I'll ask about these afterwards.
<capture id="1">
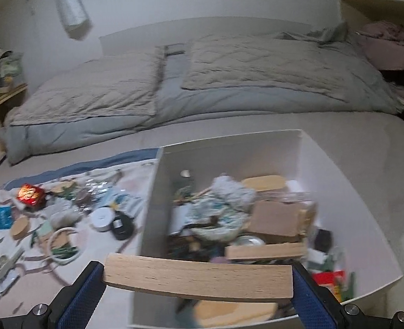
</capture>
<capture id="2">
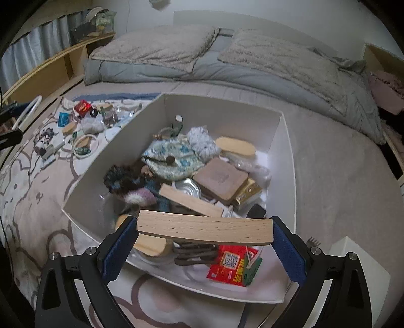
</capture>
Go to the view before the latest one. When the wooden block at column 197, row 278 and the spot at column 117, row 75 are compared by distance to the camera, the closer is the wooden block at column 197, row 278.
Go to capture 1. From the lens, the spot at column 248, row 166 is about 41 cm away.
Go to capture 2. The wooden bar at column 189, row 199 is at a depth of 21 cm.
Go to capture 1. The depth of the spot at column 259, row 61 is 78 cm.
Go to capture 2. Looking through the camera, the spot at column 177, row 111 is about 34 cm away.
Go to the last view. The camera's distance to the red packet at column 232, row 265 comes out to 19 cm.
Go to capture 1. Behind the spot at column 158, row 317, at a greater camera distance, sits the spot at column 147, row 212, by 6 cm.
